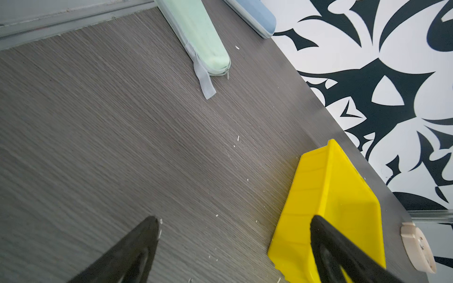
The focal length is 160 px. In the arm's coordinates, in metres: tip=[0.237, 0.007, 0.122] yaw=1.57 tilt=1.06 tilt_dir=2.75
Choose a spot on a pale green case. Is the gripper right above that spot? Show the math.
Pale green case: pixel (186, 15)
Spot straight below the gripper: (172, 227)
Error right in the picture ≈ -0.036 m, ignoring height (the point only appears right of the landing spot because of the viewpoint)
Error up in the picture ≈ 0.271 m
Picture right, in the arm's axes = (cos(yaw), sin(yaw)) = (cos(1.57), sin(1.57)) = (0.001, 1.000)
Picture up, in the arm's axes = (-sin(yaw), cos(yaw)) = (-1.000, 0.001)
Move = error right × picture right + error up × picture up = -0.036 × (0.001, 1.000) + 0.271 × (-1.000, 0.001) = (-0.271, -0.036) m
New position = tip + move = (0.237, 0.007) + (-0.271, -0.036) = (-0.034, -0.029) m
Distance to move = √((-0.271)² + (-0.036)²) = 0.273 m
Lined up (within 0.02 m)? 0.273 ≥ 0.02, so no
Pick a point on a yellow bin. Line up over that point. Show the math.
Yellow bin: pixel (337, 201)
Spot straight below the gripper: (172, 227)
Error right in the picture ≈ 0.375 m
Error up in the picture ≈ 0.042 m
Picture right, in the arm's axes = (cos(yaw), sin(yaw)) = (cos(1.57), sin(1.57)) = (0.001, 1.000)
Picture up, in the arm's axes = (-sin(yaw), cos(yaw)) = (-1.000, 0.001)
Move = error right × picture right + error up × picture up = 0.375 × (0.001, 1.000) + 0.042 × (-1.000, 0.001) = (-0.042, 0.375) m
New position = tip + move = (0.237, 0.007) + (-0.042, 0.375) = (0.195, 0.382) m
Distance to move = √((-0.042)² + 0.375²) = 0.377 m
Already lined up (within 0.02 m)? 0.377 ≥ 0.02, so no
